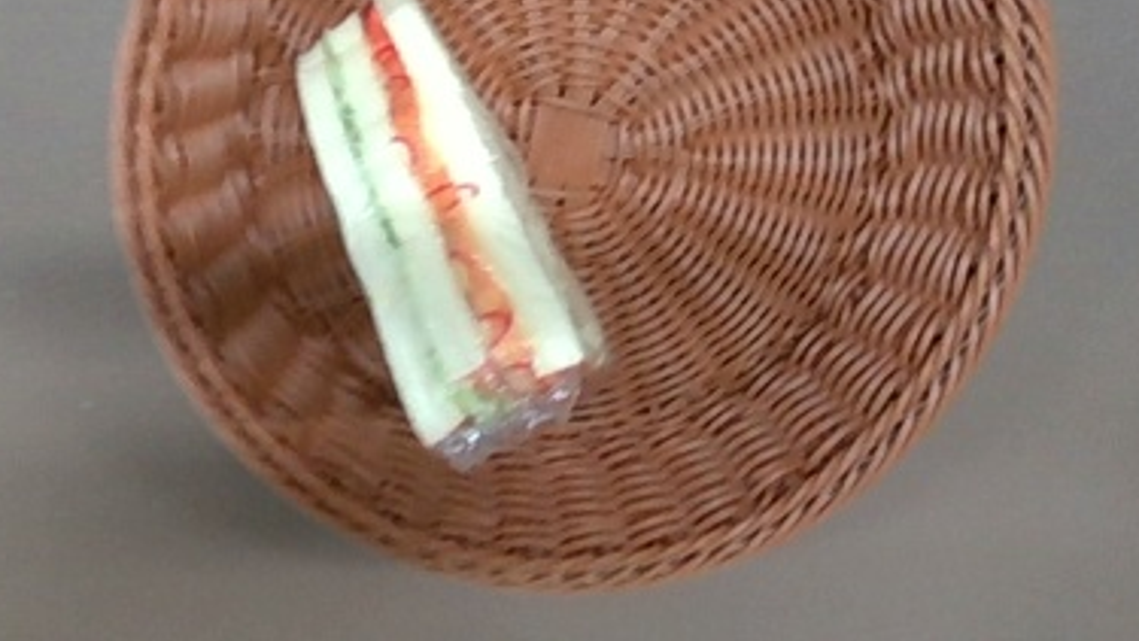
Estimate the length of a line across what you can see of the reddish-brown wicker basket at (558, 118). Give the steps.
Actual span ≈ 28.7 cm
Edge pixels: (116, 118), (1052, 118)
Span in pixels = 1052 - 116 = 936 px
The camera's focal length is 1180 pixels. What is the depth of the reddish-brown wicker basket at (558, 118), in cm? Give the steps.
Depth = focal length · actual span / span in pixels = 1180 · 28.7 / 936 = 36.2 cm
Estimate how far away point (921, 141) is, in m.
0.392
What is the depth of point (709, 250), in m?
0.413
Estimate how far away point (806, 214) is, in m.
0.409
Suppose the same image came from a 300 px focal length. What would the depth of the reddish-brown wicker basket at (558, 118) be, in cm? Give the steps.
Depth = focal length · actual span / span in pixels = 300 · 28.7 / 936 = 9.2 cm
